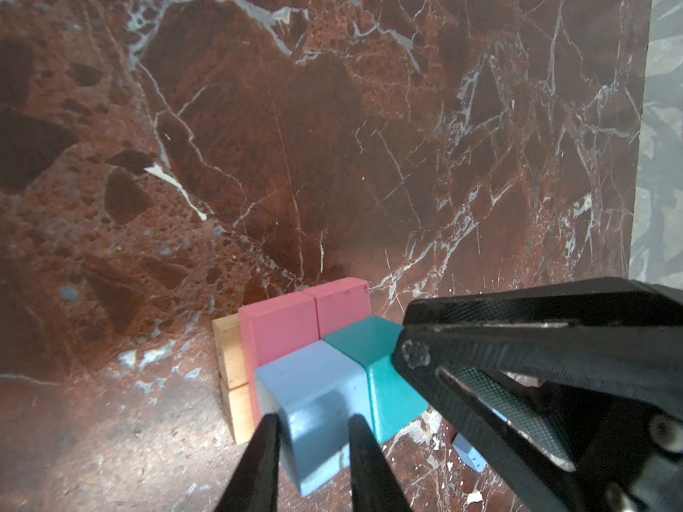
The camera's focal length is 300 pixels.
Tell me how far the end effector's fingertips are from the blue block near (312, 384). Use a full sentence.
The straight-line distance between the gripper tips and the blue block near (312, 384) is 0.6 inches.
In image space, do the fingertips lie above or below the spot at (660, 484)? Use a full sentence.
In the image, the fingertips are above the spot at (660, 484).
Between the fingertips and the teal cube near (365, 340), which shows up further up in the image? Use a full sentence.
In the image, the teal cube near (365, 340) appears further up.
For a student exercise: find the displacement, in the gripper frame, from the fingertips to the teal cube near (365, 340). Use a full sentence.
Relative to the jaws and in their own frame, the teal cube near (365, 340) is 0.8 inches to the right, 0.4 inches up and 1.2 inches forward.
